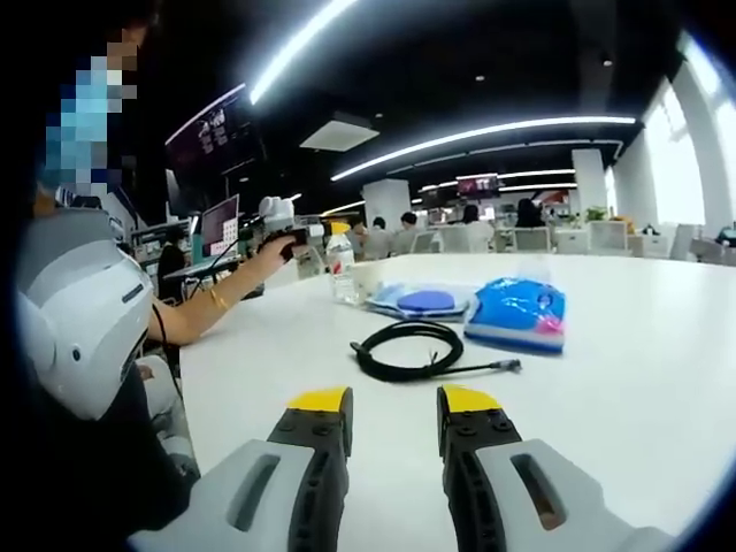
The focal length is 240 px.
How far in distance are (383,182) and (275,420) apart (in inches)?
210.37

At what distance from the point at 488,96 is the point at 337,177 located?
3739 mm

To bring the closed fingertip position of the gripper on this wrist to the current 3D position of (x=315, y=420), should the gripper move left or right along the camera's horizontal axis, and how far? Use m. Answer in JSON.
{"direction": "left", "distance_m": 0.039}

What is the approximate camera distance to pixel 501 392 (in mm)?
187

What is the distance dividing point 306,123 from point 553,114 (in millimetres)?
4227

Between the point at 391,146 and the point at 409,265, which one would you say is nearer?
the point at 409,265

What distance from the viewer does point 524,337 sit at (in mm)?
243

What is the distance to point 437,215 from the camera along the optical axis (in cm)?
446.0

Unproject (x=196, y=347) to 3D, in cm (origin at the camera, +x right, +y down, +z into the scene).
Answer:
(-35.7, 12.8, 33.1)

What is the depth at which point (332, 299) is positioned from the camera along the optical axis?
585mm

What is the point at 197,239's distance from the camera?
3.802ft

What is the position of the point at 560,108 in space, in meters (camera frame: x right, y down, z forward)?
(2.826, -2.820, 2.535)

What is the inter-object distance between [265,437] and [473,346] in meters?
0.247

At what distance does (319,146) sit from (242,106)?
3912 millimetres

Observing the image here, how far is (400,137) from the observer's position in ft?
14.034

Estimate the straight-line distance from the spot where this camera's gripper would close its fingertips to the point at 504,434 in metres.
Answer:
0.070

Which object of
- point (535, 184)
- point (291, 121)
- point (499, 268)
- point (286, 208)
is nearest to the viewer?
point (286, 208)

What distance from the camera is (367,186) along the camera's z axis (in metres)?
5.103

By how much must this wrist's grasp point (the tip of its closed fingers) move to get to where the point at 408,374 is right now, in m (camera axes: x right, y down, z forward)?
(0.007, 0.038, 0.098)

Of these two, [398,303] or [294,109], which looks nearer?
[398,303]

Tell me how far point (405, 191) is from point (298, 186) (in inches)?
100.20

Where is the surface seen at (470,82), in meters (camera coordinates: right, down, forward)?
(1.088, -2.645, 2.355)

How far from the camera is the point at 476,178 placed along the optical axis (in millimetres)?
3519

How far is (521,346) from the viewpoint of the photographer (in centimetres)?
25.2

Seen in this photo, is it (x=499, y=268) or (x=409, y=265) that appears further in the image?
(x=409, y=265)

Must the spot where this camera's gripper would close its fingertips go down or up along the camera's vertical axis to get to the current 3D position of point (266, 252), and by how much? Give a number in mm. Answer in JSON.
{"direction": "up", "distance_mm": 109}

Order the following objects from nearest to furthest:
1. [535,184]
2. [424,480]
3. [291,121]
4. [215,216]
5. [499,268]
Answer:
[424,480] → [499,268] → [215,216] → [291,121] → [535,184]
